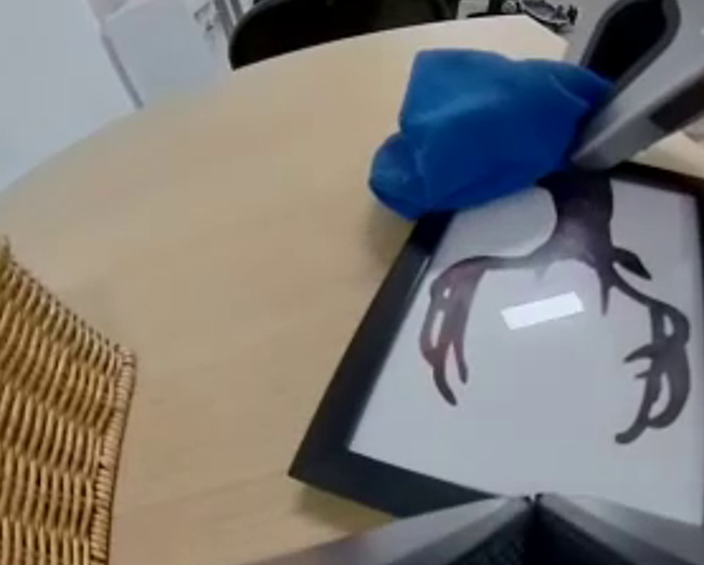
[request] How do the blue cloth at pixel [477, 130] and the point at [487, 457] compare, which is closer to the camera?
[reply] The point at [487, 457], I think.
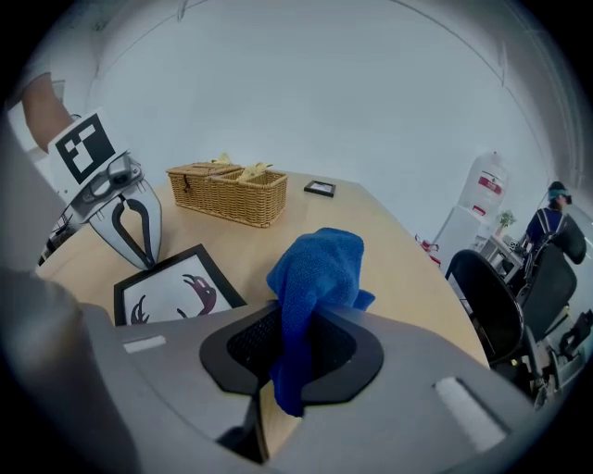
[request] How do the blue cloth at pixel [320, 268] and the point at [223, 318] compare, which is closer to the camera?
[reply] The point at [223, 318], I think.
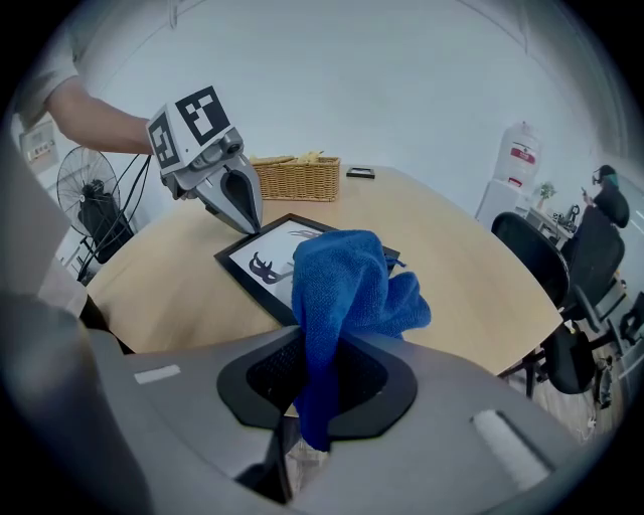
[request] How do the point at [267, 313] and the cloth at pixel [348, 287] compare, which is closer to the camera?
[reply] The cloth at pixel [348, 287], I think.
